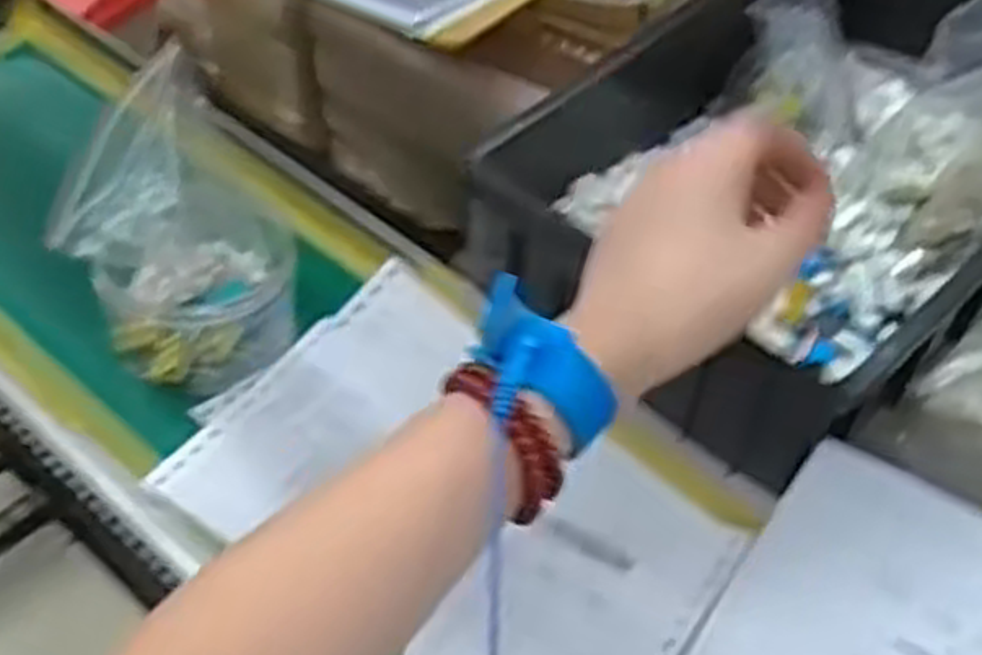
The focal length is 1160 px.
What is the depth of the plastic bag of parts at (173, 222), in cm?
56.4
